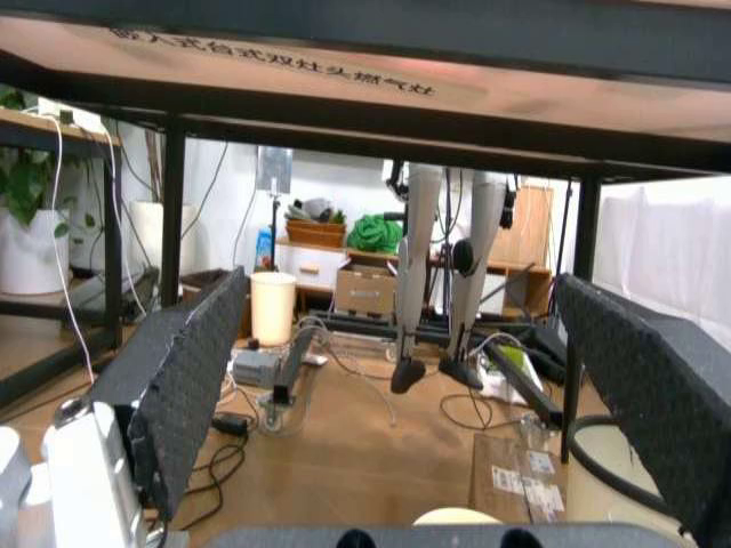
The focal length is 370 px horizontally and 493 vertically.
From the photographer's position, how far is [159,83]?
26.06 inches

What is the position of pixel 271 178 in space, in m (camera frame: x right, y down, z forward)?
(-0.530, -0.416, 2.152)

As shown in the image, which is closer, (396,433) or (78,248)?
(396,433)

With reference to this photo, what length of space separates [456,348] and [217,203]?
2.020m

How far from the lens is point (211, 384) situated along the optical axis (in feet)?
0.308

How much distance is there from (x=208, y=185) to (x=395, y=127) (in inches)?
93.60

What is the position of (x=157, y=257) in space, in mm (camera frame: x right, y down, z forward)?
(-1283, -78, 2299)

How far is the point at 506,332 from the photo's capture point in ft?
6.763

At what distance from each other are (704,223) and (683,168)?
0.904 meters

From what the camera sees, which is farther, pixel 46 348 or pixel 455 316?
pixel 46 348

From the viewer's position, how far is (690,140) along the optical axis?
0.637m

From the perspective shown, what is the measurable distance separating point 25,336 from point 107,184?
2.433 ft

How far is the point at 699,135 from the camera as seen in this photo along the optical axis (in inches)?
24.11

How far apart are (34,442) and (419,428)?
1.250m

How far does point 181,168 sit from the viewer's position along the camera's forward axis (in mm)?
1005

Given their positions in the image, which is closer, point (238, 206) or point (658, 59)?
point (658, 59)

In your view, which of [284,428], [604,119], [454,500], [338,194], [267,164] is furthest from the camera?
[338,194]

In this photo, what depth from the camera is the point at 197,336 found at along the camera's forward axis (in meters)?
0.085

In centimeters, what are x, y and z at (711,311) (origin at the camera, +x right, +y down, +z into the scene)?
(118.5, 9.5, 124.8)

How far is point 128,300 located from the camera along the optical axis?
204.2 centimetres

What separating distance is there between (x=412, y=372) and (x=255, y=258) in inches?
66.46

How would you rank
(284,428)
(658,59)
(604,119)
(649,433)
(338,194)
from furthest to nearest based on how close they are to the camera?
(338,194)
(284,428)
(604,119)
(658,59)
(649,433)

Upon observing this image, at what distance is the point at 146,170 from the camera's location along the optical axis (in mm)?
2716
